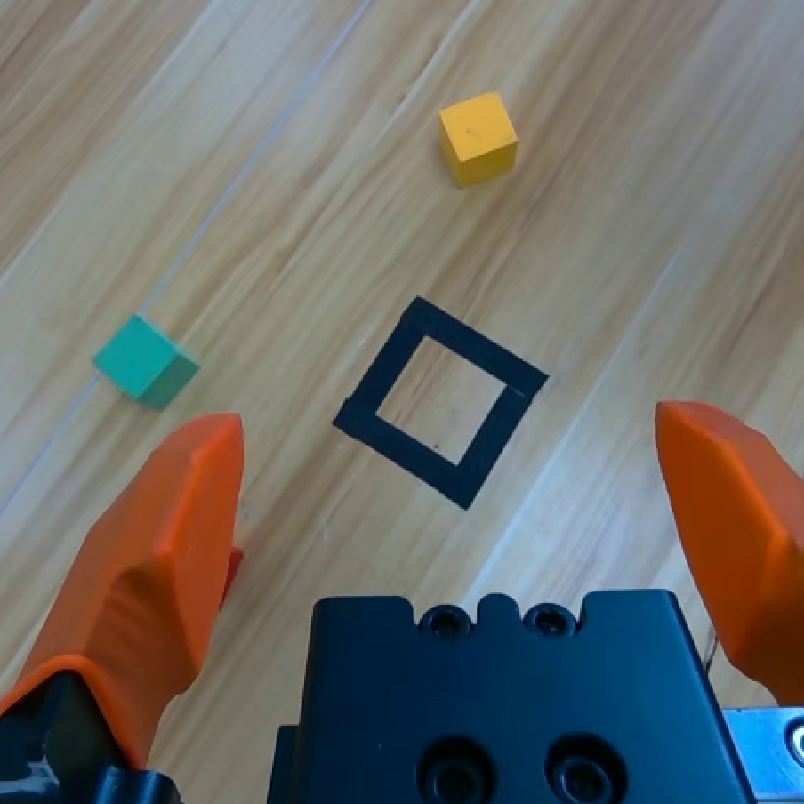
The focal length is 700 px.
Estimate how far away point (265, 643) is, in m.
0.433
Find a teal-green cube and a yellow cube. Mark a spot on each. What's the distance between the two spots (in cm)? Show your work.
Teal-green cube: at (143, 361), depth ≈ 42.8 cm
Yellow cube: at (477, 136), depth ≈ 44.5 cm
Difference in the image plane ≈ 25.2 cm
Depth difference = 44.5 − 42.8 = 1.7 cm
Distance = √(difference in the image plane² + depth difference²) = √(25.2² + 1.7²) = 25.3 cm
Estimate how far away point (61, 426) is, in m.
0.466
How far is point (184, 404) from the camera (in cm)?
46.4
